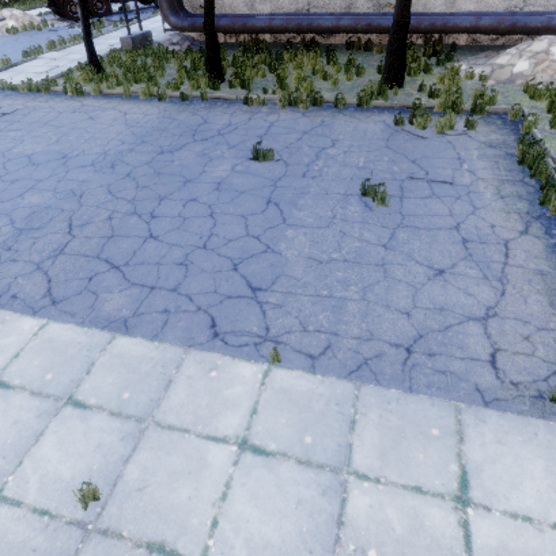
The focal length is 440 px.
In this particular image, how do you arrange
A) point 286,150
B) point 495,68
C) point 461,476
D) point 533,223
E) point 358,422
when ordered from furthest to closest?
point 495,68 → point 286,150 → point 533,223 → point 358,422 → point 461,476

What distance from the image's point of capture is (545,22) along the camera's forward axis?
45.4 feet

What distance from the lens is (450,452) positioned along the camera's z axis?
4.25 m

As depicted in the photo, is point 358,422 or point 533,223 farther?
point 533,223

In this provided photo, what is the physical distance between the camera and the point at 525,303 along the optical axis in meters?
5.63

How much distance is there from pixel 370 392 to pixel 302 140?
22.2ft

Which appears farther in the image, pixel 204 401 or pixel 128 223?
pixel 128 223

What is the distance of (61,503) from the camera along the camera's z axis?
398cm

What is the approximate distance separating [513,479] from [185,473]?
2.92 meters

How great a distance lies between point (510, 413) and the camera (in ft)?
14.9

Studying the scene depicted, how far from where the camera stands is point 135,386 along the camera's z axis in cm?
488

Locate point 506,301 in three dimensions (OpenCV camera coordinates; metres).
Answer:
(2.91, 0.27, 5.68)

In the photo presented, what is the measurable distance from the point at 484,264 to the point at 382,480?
3612 mm

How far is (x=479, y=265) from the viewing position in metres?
6.28

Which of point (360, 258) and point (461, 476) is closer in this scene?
point (461, 476)

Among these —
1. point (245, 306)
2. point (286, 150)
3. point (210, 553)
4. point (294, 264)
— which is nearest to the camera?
point (210, 553)

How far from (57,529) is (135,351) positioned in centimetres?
190

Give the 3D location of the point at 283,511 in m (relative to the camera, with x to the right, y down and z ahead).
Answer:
(0.04, 1.96, 3.90)

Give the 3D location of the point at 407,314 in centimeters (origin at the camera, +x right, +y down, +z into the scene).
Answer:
(162, 44, 560)

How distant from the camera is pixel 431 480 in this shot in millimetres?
4067

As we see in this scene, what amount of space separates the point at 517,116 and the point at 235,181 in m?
7.11

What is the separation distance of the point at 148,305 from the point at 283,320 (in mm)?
1833

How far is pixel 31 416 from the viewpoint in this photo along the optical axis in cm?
463
